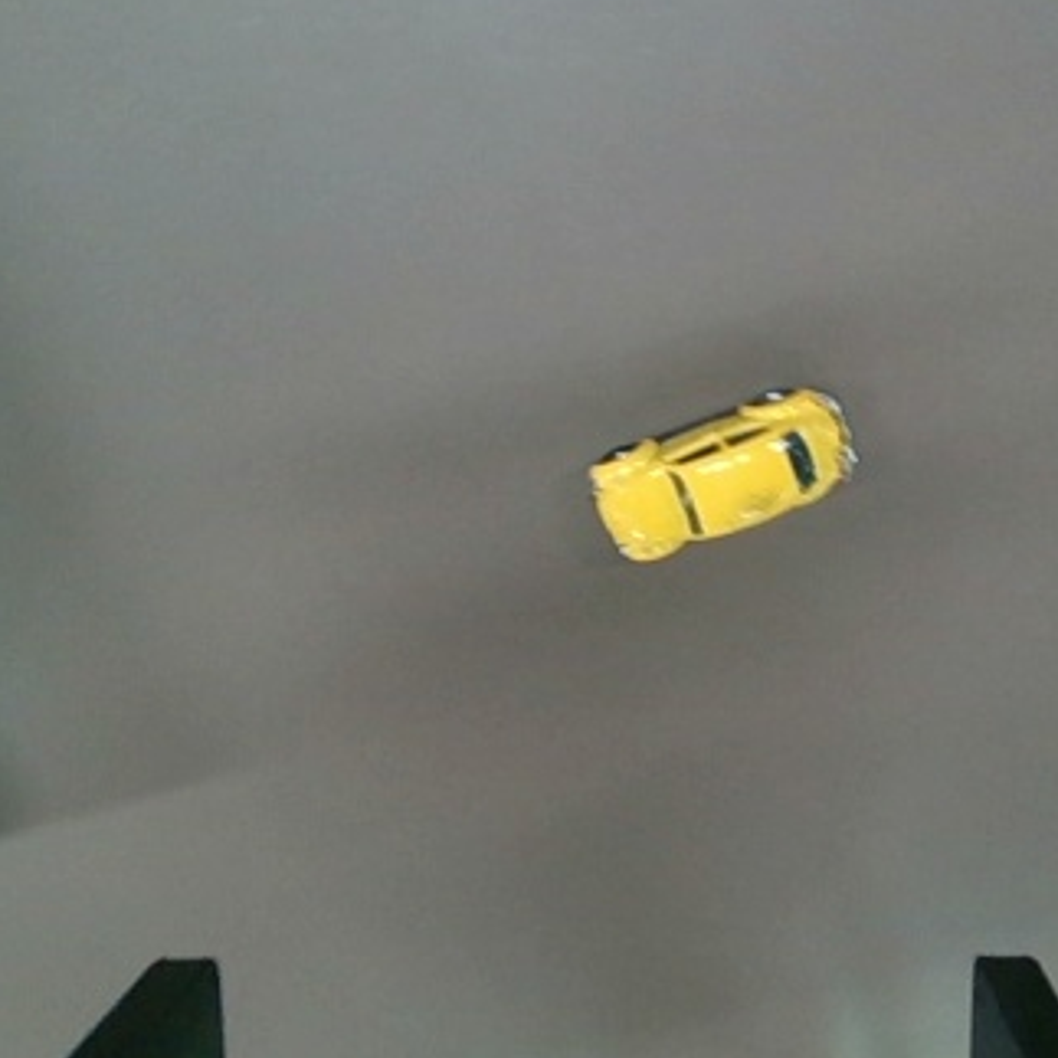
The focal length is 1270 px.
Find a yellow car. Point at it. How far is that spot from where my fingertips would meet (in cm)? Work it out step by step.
Where the fingertips would meet: pixel (601, 979), depth: about 16.4 cm
Yellow car: pixel (761, 460), depth: about 50.9 cm
Forward = object depth - fingertip depth = 50.9 - 16.4 = 34.5 cm
Right of the fingertips: about 4.2 cm
Down from the fingertips: about -7.8 cm
Straight-line distance = sqrt(forward^2 + right^2 + down^2) = sqrt(34.5^2 + 4.2^2 + (-7.8)^2) = 35.6 cm
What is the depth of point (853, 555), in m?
0.563
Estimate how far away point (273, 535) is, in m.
0.545
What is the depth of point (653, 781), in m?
0.596
